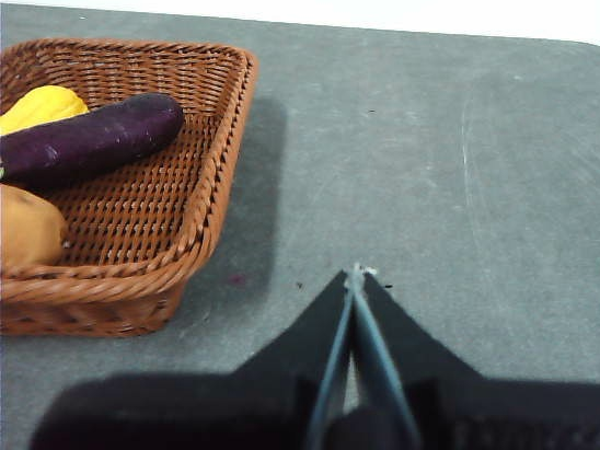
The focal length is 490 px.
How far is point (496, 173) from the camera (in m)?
0.42
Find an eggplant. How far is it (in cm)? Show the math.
Position in the image: (83, 146)
Edges: (81, 113), (100, 173)
Apparent size = sqrt((100 - 81)^2 + (173 - 113)^2) = 63 px
Physical size: about 3.9 cm
Distance = focal length * physical size / apparent size = 490 * 3.9 / 63 = 30.3 cm
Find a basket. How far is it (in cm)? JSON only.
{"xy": [145, 220], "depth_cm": 30.9}
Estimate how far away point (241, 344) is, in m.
0.25
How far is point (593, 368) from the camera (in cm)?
26.1
